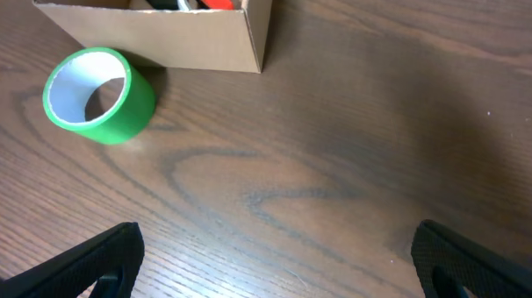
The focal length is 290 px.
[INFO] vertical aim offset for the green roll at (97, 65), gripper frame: 0.017 meters up
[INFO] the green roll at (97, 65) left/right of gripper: left
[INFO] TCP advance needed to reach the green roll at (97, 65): 0.235 meters
